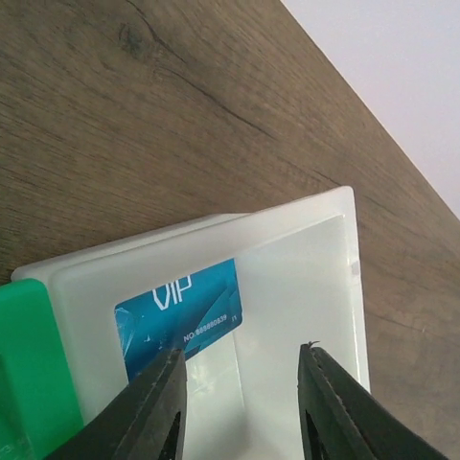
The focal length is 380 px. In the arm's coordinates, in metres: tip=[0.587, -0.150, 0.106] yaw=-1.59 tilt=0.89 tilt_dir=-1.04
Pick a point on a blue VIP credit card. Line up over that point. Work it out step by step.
Blue VIP credit card: at (186, 313)
Where the gripper would land: (111, 322)
Offset right in the picture ≈ 0.037 m
Offset up in the picture ≈ -0.003 m
Picture right, in the arm's axes = (cos(yaw), sin(yaw)) = (cos(-1.59), sin(-1.59)) = (-0.019, -1.000)
Picture up, in the arm's axes = (-sin(yaw), cos(yaw)) = (1.000, -0.019)
Move = offset right × picture right + offset up × picture up = 0.037 × (-0.019, -1.000) + (-0.003) × (1.000, -0.019) = (-0.004, -0.037) m
New position = tip + move = (0.587, -0.150) + (-0.004, -0.037) = (0.583, -0.187) m
Length of the move = √((-0.004)² + (-0.037)²) = 0.037 m
Lined up before moving (within 0.02 m)? 0.037 ≥ 0.02, so no
